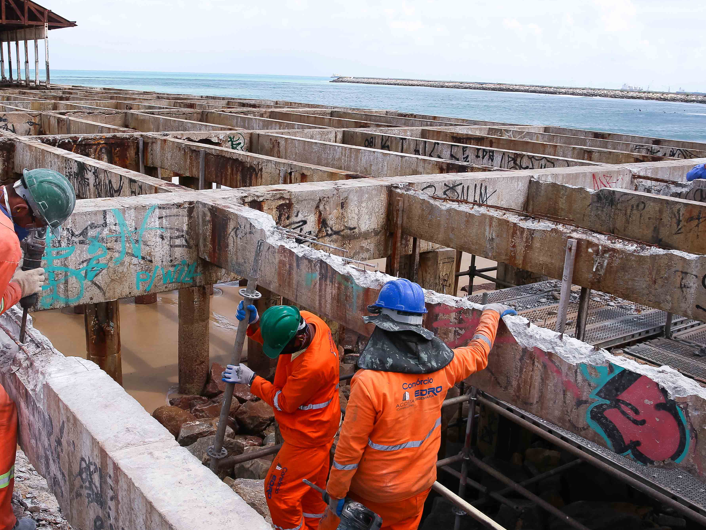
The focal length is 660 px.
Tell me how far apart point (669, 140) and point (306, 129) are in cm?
836

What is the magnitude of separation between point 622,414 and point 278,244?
2825mm

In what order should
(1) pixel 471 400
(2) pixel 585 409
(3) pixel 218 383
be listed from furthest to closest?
1. (3) pixel 218 383
2. (1) pixel 471 400
3. (2) pixel 585 409

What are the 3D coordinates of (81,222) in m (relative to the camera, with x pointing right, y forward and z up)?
(-2.20, 5.22, 0.34)

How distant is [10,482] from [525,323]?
9.30 feet

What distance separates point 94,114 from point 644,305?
12.8m

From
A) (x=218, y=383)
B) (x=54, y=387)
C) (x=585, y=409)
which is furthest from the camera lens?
(x=218, y=383)

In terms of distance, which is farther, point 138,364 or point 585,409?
point 138,364

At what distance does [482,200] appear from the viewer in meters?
7.75

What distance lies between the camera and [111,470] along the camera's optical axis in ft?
8.27

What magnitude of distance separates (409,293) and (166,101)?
20.9 m

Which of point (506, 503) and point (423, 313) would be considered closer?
point (423, 313)

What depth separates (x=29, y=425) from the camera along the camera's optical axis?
3155 millimetres

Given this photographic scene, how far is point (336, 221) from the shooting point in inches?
264

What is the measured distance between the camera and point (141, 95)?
26947 mm

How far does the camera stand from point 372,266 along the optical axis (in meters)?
5.04

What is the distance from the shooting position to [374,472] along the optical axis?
10.6ft

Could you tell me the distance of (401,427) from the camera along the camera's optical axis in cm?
317

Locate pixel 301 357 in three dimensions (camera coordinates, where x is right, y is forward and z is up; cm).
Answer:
(-30, 385, -54)

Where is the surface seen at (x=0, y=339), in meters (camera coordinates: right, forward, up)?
(-1.95, 3.57, -0.41)

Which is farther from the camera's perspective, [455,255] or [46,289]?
[455,255]

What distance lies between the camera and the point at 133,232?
18.2 ft

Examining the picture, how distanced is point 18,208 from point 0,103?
48.5ft
